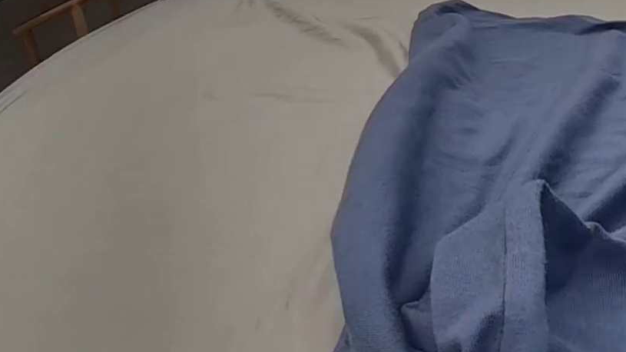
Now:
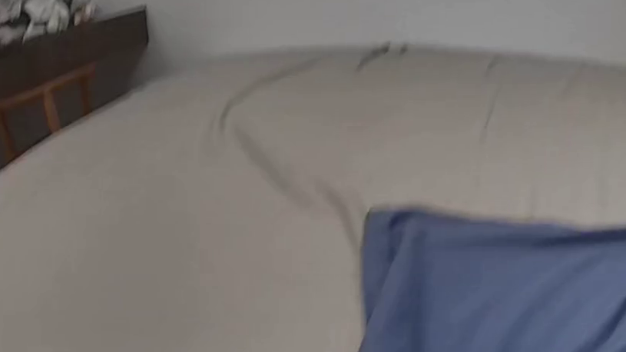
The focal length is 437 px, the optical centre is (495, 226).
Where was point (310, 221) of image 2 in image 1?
[336, 54]
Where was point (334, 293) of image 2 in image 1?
[354, 107]
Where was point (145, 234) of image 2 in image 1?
[153, 85]
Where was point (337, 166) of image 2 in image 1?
[373, 15]
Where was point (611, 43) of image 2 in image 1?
out of view
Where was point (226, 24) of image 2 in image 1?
out of view
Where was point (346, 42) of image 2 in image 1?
out of view
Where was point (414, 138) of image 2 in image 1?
out of view
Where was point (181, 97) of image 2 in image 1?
out of view
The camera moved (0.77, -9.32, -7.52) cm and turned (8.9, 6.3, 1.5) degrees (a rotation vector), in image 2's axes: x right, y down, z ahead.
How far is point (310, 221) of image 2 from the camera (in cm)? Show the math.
Same point in image 1: (336, 54)
Lens distortion: too large to triangulate
Estimated depth ≈ 44.9 cm
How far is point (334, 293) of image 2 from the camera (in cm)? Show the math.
Same point in image 1: (354, 107)
Lens distortion: too large to triangulate
Estimated depth ≈ 36.0 cm
